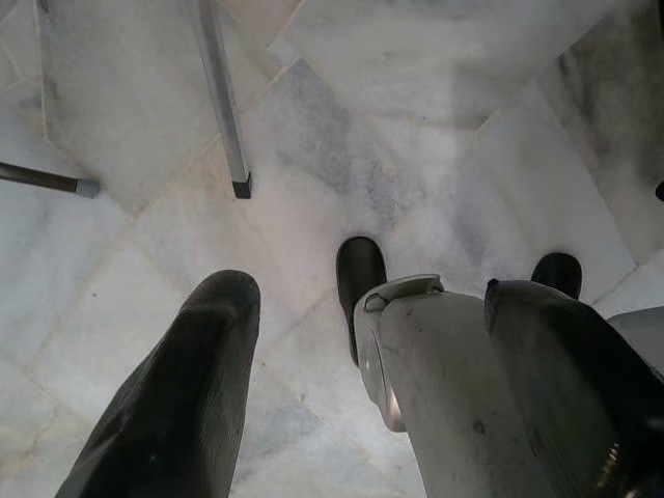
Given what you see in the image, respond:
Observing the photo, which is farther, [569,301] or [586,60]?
[586,60]

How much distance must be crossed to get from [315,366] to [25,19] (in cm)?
64.9

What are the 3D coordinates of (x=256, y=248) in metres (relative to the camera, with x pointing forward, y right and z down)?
(0.624, -0.118, -0.003)

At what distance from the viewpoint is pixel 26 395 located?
0.651 meters

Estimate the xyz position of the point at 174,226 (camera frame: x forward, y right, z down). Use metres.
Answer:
(0.620, -0.239, -0.035)

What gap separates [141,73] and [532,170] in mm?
582

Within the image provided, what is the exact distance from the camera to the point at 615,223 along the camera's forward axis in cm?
62.1

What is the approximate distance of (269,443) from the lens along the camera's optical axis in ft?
2.145

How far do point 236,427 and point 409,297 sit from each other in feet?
0.792

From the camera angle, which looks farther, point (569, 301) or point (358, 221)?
point (358, 221)

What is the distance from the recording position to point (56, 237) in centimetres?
62.3

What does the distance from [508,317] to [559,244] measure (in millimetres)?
607

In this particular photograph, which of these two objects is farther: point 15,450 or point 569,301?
point 15,450

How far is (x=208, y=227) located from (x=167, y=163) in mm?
110

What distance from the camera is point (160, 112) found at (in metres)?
0.602

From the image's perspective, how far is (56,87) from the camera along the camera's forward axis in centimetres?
59.9

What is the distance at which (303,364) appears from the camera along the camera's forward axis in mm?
642

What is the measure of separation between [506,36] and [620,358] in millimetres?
652

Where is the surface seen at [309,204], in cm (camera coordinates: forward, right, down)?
(61.8, -3.9, -6.7)

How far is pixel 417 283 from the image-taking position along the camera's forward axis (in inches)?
13.08

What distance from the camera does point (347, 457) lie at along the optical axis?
0.656m
